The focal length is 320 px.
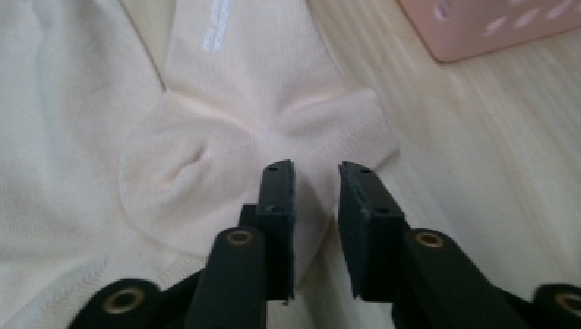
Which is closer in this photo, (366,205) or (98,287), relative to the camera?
(366,205)

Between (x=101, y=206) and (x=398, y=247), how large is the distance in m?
0.105

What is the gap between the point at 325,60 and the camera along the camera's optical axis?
0.454 feet

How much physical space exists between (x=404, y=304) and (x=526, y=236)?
81 millimetres

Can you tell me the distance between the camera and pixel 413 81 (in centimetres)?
14.1

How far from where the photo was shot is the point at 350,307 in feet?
0.350

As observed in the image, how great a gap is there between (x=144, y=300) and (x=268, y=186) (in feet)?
0.124

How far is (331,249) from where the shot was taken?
0.099 meters

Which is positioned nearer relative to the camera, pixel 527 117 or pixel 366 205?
pixel 366 205

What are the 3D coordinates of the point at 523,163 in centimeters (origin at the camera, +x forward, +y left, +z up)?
(12.8, -9.3, 0.1)

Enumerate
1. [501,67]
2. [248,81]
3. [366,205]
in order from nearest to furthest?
[366,205] → [248,81] → [501,67]

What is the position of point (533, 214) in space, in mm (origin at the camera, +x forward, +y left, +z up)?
(120, -91, -19)

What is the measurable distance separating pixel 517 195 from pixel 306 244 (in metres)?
0.087

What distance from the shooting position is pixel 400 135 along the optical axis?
13.1 cm

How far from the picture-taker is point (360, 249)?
0.074m

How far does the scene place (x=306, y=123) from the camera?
11.0 cm

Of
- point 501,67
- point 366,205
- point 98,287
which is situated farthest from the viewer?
point 501,67

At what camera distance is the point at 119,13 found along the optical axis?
0.496ft

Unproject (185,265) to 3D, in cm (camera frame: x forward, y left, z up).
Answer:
(9.3, 3.1, -3.0)

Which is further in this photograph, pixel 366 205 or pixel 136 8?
pixel 136 8

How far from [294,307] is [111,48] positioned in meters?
0.136

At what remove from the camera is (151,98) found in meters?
0.135

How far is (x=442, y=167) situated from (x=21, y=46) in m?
0.193
